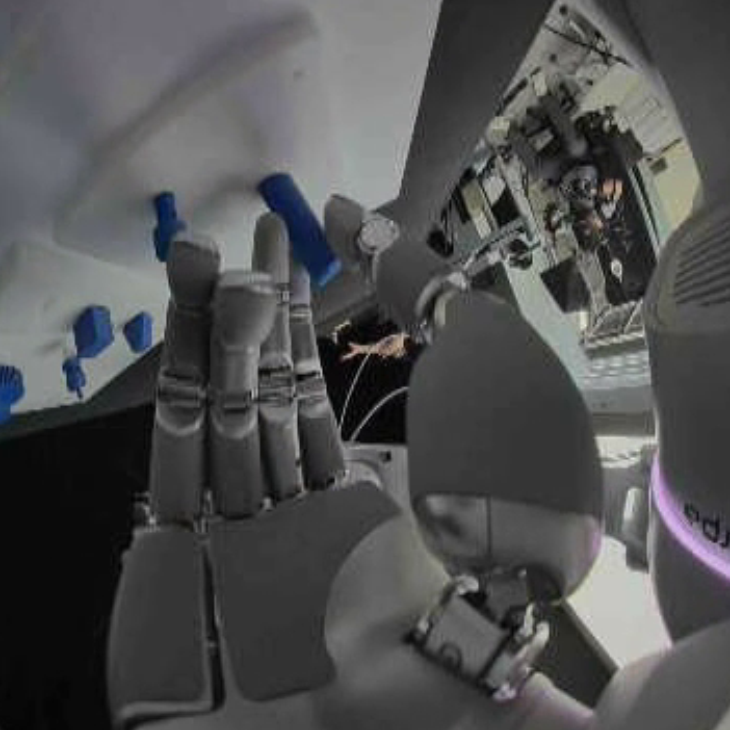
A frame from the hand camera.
Query: what depth is the board seen at (x=196, y=129) at
Round it.
Result: 6 centimetres
Query: Depth difference? pixel (x=545, y=315) vs. pixel (x=410, y=94). Round it.
Result: 285 centimetres
Query: Measure how far the board seen at (x=196, y=129) and the blue peg seen at (x=300, y=227) are from each other. Round it.
Result: 5 centimetres
